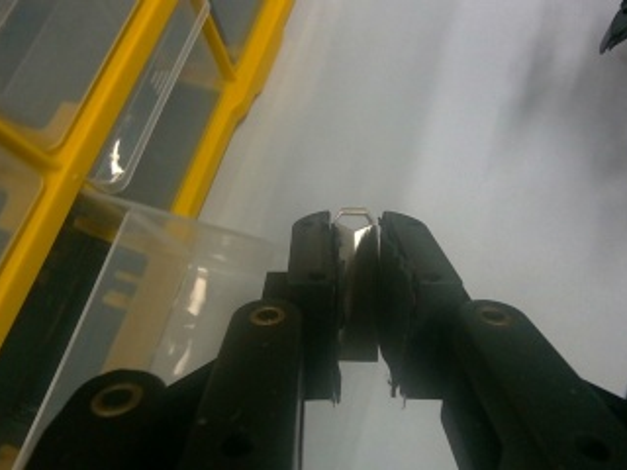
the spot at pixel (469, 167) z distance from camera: 278 millimetres
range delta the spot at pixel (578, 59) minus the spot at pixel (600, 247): 42 millimetres
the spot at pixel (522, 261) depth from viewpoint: 255 millimetres
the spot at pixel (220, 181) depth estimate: 294 millimetres
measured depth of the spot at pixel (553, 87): 290 millimetres
